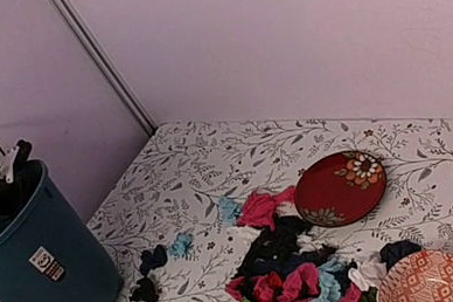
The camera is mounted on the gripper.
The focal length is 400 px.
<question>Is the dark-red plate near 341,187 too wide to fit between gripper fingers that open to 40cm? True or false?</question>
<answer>False.</answer>
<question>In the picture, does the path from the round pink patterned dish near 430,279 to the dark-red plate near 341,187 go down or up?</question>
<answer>up</answer>
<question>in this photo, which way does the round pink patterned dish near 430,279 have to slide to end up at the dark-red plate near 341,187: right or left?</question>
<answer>left</answer>
